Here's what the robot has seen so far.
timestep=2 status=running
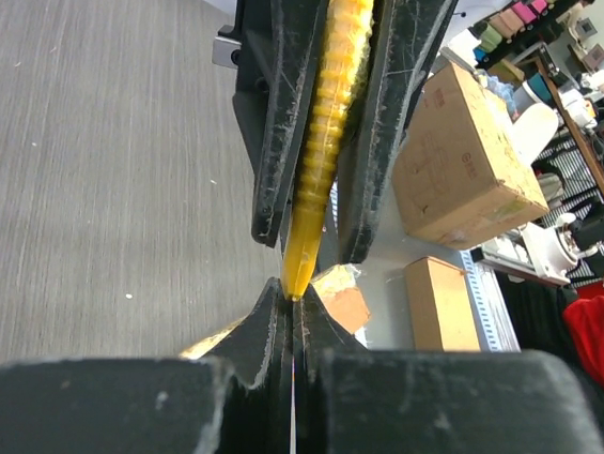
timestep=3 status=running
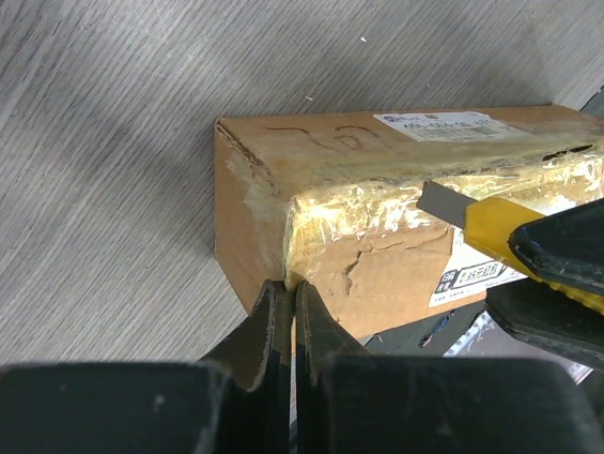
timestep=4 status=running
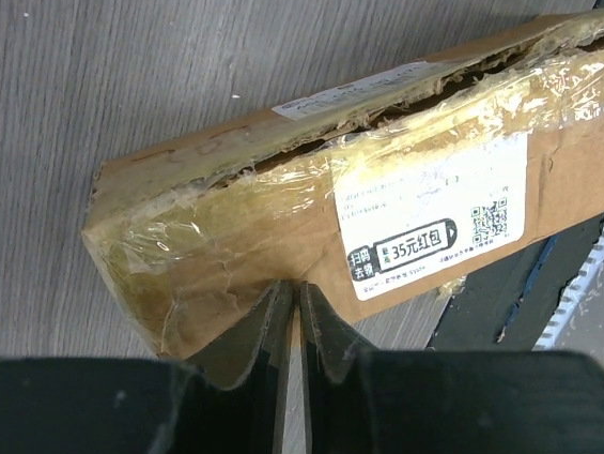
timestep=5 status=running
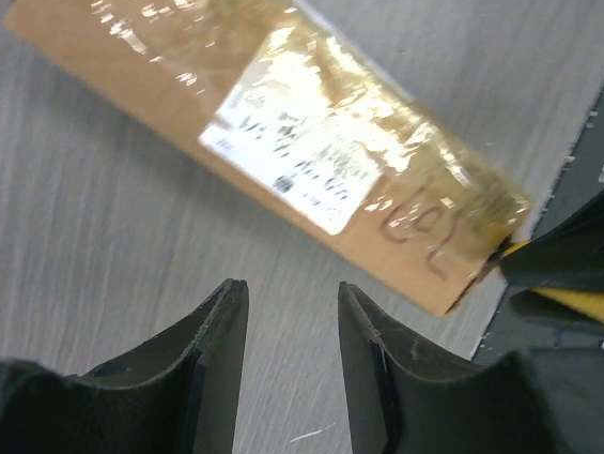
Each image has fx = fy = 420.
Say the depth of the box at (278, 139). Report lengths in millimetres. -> 183
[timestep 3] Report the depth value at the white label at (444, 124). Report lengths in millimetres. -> 198
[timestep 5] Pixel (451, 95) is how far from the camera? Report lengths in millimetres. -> 258
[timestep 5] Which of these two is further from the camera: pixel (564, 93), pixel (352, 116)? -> pixel (564, 93)
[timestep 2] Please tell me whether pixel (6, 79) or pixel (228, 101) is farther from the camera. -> pixel (228, 101)
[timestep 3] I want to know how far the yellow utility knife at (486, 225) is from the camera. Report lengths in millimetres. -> 115
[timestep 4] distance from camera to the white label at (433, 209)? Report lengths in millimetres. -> 149
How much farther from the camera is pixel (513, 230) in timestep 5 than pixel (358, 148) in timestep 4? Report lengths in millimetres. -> 70
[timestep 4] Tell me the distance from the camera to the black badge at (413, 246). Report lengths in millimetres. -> 153
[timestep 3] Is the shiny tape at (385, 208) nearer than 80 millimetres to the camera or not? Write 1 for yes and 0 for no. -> 0
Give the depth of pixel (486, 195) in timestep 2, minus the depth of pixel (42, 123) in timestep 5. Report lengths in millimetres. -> 420
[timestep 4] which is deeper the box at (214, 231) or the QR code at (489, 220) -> QR code
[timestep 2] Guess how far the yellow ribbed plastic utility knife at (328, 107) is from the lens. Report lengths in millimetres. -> 96
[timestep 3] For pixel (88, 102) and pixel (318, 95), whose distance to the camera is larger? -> pixel (318, 95)
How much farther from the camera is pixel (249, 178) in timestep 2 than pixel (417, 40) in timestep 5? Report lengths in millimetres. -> 325
